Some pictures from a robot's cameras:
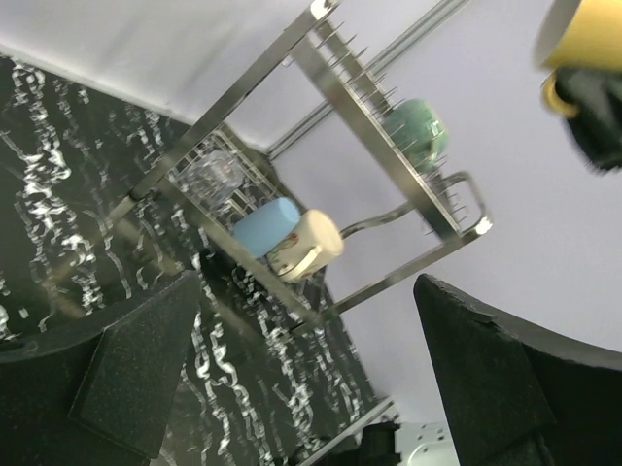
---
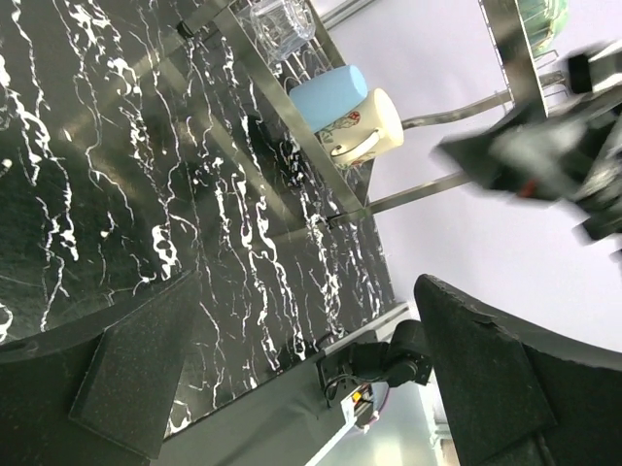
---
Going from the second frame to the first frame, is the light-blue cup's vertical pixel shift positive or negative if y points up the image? negative
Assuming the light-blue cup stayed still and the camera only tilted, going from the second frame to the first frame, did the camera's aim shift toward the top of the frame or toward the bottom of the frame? toward the top of the frame
